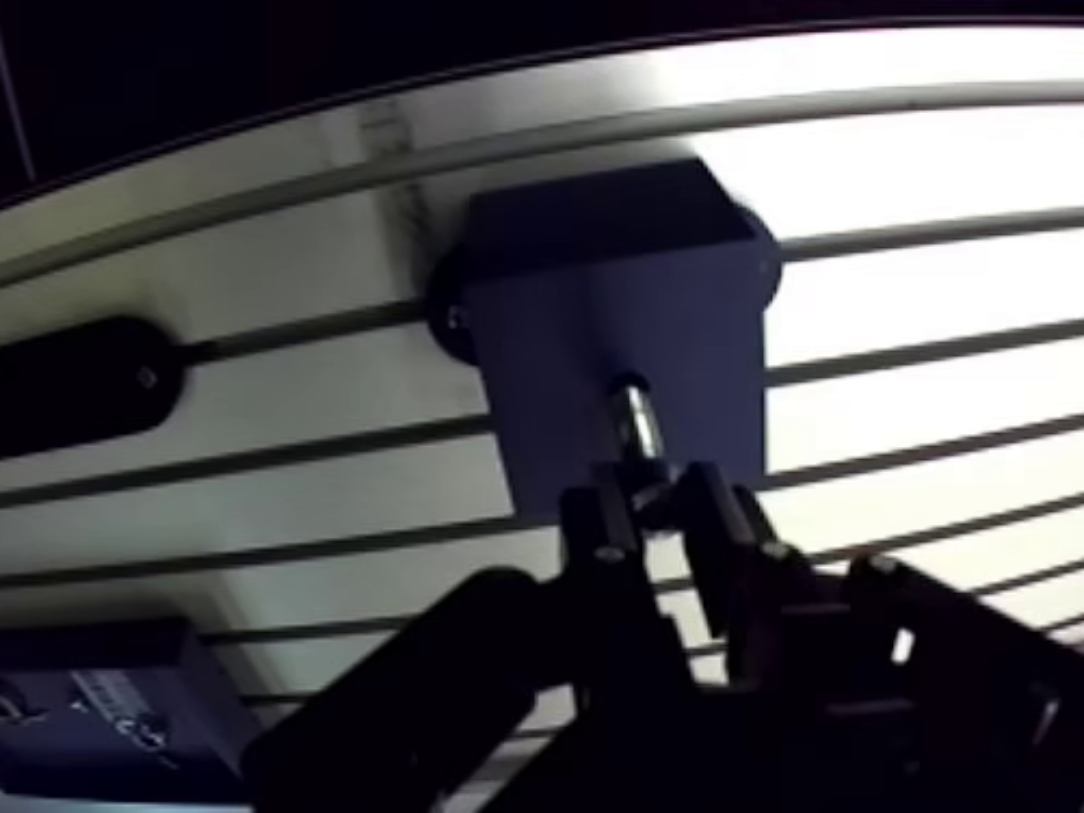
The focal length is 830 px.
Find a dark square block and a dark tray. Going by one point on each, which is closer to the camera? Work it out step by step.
Dark square block: pixel (617, 292), depth ≈ 20.1 cm
Dark tray: pixel (50, 690), depth ≈ 39.7 cm
Comparison: 20.1 < 39.7
Closer: dark square block
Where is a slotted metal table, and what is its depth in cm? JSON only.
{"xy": [981, 193], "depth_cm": 25.3}
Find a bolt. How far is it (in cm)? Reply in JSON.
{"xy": [635, 427], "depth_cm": 19.6}
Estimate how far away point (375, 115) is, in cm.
24.2
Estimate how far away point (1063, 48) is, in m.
0.221
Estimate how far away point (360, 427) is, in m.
0.308
